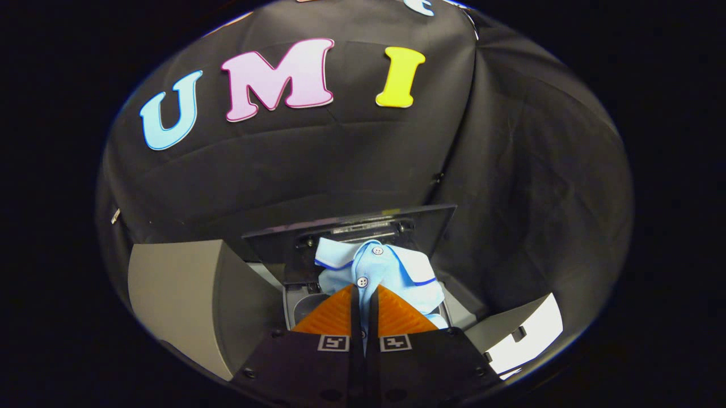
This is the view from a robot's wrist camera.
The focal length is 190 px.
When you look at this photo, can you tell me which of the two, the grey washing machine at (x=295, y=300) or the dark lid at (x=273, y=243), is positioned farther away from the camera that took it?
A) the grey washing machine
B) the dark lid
A) the grey washing machine
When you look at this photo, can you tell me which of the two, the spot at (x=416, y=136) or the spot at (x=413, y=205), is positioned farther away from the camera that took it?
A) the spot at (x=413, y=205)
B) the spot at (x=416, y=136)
A) the spot at (x=413, y=205)
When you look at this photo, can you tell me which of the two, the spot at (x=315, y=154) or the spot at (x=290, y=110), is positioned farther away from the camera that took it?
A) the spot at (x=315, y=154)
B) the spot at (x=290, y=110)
A) the spot at (x=315, y=154)
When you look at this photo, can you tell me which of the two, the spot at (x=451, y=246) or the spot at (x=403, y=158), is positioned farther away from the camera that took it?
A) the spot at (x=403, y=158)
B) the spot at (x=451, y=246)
B) the spot at (x=451, y=246)
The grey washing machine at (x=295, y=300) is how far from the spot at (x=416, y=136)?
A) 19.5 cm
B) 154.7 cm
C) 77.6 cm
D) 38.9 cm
C) 77.6 cm
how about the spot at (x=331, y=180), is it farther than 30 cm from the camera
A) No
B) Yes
B) Yes
